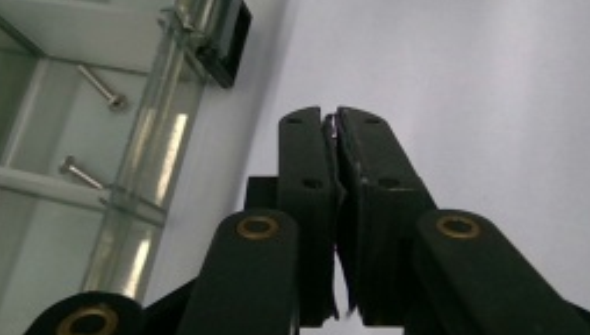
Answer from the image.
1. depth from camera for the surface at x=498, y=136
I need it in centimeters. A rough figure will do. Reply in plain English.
It's roughly 16 centimeters from the lens.
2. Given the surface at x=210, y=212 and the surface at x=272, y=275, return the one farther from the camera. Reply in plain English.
That would be the surface at x=210, y=212.
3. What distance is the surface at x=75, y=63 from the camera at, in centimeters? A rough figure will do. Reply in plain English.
Around 18 centimeters.
